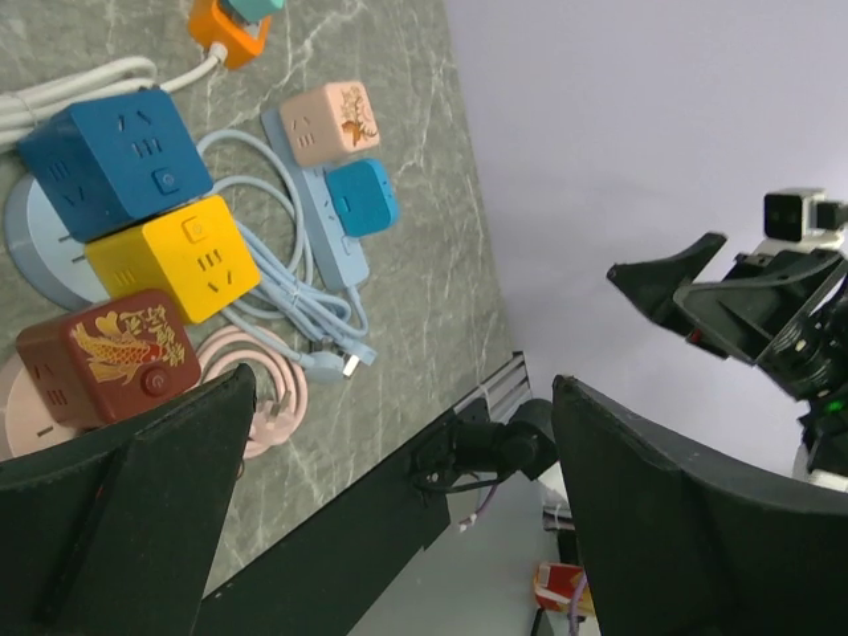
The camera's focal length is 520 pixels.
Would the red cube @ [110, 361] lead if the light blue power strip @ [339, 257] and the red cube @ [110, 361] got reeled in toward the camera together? yes
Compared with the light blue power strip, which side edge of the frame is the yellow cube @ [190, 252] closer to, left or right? left
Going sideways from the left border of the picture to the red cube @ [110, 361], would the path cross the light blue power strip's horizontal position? no
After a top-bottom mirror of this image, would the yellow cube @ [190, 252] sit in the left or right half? left
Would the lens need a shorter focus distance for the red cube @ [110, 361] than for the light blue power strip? yes
